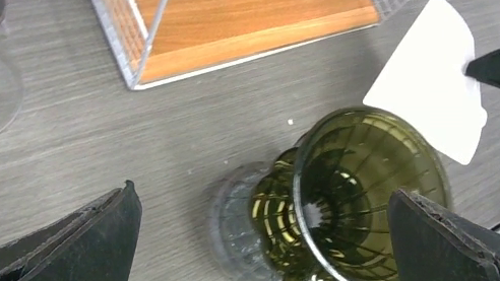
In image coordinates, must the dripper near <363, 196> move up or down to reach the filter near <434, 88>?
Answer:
up
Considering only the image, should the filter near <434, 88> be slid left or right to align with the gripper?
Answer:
left
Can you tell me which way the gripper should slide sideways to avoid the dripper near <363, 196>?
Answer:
left
